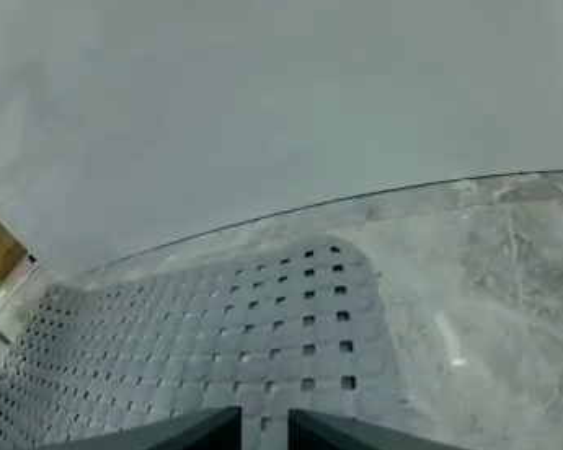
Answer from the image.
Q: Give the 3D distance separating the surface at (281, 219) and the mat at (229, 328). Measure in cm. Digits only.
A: 17.8
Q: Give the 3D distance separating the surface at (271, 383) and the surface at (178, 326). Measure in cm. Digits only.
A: 13.4
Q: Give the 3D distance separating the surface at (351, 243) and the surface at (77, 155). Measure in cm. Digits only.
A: 41.6
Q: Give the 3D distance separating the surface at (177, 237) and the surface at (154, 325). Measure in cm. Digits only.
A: 18.0
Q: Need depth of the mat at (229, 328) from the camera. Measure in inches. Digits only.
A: 8.4
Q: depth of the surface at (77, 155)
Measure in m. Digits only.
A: 0.321
